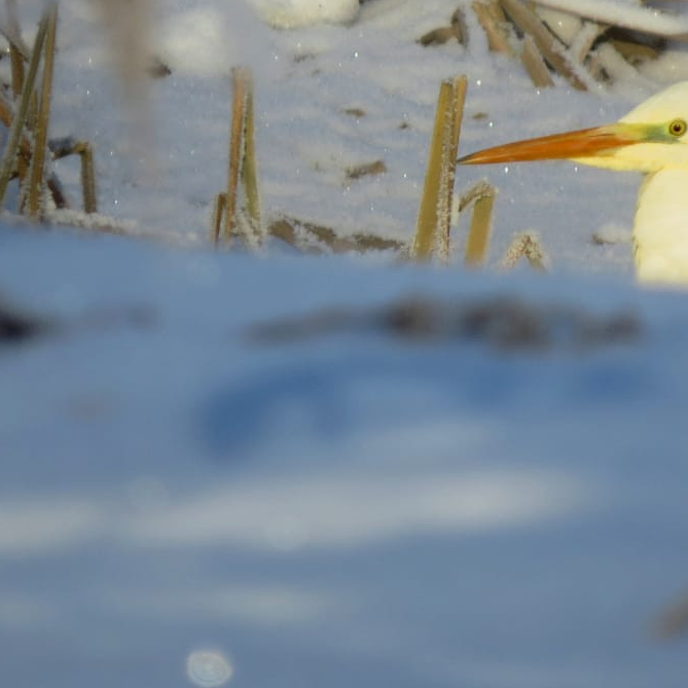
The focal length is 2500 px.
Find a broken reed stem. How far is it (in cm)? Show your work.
Location: (40, 118)
Opposite edges: (30, 217), (51, 4)
Size in the image = √((51 − 30)² + (217 − 4)²) = 214 px
Real size ≈ 14.5 cm
Distance from the camera = focal length × real size ÷ size in the image = 2500 × 14.5 ÷ 214 = 169.4 cm
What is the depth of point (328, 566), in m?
0.909
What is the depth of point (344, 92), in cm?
232.9
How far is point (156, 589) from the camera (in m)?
0.901
